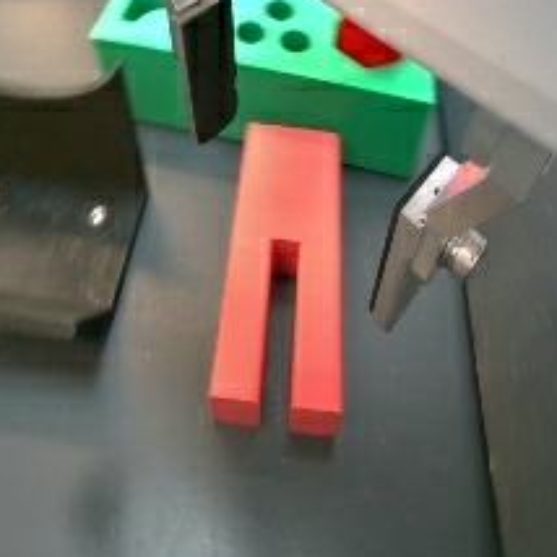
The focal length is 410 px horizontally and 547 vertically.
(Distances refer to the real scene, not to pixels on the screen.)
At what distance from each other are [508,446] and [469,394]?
3.2 centimetres

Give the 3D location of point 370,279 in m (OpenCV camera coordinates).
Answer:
(0.057, 0.001, 0.253)

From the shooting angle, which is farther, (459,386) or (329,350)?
(459,386)

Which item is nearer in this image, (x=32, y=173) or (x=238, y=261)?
(x=238, y=261)

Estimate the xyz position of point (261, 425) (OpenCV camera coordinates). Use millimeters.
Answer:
(-9, 57, 209)

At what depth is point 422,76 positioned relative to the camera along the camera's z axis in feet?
0.869

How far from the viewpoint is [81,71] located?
0.333 metres

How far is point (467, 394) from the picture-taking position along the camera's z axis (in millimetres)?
222

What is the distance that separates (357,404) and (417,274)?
10.7 centimetres

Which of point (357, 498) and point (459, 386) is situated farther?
point (459, 386)

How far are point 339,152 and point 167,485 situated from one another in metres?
0.197

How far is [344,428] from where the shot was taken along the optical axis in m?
0.211

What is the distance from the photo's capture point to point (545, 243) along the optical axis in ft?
0.711

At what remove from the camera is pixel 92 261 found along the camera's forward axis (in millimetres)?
240

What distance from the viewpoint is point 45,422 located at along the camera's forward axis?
0.204m

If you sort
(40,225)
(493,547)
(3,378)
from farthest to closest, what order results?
(40,225), (3,378), (493,547)

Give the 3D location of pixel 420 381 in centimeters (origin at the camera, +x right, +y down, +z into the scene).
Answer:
(7.8, 4.3, 22.4)

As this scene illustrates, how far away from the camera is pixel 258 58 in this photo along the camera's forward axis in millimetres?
265

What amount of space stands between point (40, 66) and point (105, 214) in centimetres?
16.1

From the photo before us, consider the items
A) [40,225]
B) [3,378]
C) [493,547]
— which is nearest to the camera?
[493,547]

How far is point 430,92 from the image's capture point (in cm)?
25.8

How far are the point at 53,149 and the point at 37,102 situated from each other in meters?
0.026

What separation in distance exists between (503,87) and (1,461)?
23.3 cm
